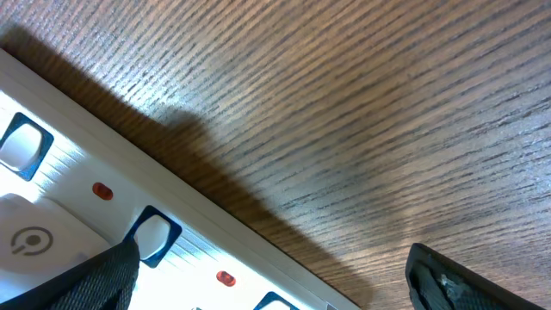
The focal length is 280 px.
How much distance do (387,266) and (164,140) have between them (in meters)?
0.10

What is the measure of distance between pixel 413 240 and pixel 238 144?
0.07m

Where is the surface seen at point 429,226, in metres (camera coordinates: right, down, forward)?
(0.054, 0.025, 0.096)

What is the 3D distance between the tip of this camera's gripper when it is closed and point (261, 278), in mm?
21

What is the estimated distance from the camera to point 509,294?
61mm

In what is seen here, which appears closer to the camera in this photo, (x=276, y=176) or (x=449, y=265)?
(x=449, y=265)

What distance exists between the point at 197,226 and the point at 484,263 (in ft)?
0.34

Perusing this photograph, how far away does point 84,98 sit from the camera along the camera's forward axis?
4.24 inches

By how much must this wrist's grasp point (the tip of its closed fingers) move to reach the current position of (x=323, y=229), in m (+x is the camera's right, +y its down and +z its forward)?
(0.020, -0.006, 0.013)

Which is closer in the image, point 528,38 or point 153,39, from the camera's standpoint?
point 528,38

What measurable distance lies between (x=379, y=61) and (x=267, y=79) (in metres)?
0.03

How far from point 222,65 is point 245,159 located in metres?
0.03

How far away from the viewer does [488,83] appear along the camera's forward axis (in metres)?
0.07

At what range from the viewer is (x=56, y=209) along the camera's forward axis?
0.11 meters

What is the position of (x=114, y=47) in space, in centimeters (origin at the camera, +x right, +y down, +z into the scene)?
(-5.5, -3.7, 9.6)

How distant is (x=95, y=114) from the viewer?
11.0cm

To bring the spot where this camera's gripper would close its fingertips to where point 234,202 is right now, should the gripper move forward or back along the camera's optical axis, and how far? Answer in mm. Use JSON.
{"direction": "forward", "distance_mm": 17}

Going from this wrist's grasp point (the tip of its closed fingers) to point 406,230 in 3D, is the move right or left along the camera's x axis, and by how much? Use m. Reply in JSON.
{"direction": "right", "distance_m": 0.048}

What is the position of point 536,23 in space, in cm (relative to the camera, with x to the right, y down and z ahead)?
(6.3, -3.1, 6.7)

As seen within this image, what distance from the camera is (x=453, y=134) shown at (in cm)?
8.2

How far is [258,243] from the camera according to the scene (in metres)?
0.11

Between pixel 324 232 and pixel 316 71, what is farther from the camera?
pixel 324 232

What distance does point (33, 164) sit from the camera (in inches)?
4.32

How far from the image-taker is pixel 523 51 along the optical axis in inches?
2.75

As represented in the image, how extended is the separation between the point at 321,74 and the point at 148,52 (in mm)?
58
